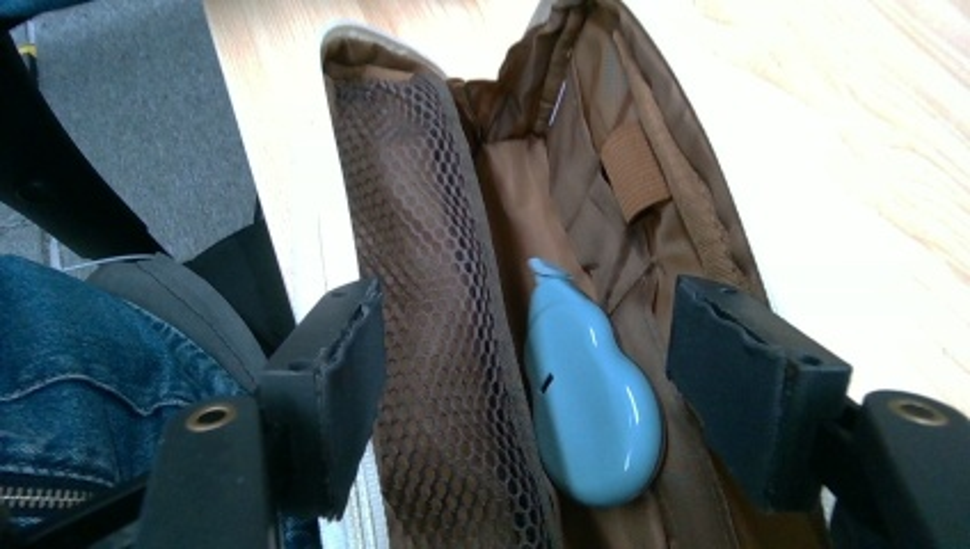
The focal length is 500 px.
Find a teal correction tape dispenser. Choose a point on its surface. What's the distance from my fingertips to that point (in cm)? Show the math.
Where the fingertips would meet: pixel (523, 303), depth ≈ 11.2 cm
Teal correction tape dispenser: pixel (593, 401), depth ≈ 16.1 cm
Forward = object depth - fingertip depth = 16.1 - 11.2 = 4.9 cm
Right of the fingertips ≈ 2.7 cm
Down from the fingertips ≈ 3.5 cm
Total distance = √(forward² + right² + down²) = √(4.9² + 2.7² + 3.5²) = 6.6 cm
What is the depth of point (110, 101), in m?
1.105
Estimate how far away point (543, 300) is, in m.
0.188
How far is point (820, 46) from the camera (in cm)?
24.7
